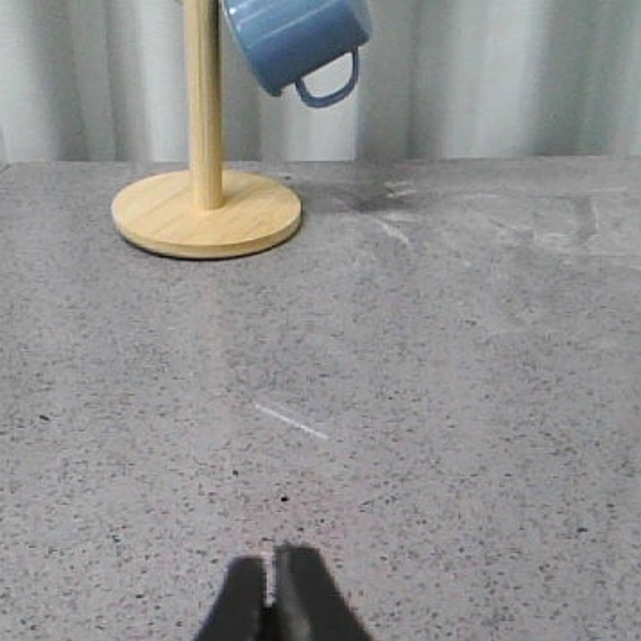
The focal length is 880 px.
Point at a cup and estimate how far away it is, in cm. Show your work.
Position in the image: (294, 20)
Edges: (237, 39), (367, 39)
Span in the image = 367 − 237 = 130 px
Physical span ≈ 7.7 cm
Distance from the camera = focal length × physical span / span in the image = 880 × 7.7 / 130 = 52.1 cm
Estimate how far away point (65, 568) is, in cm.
32.5
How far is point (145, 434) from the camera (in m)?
0.40
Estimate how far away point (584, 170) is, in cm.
67.1
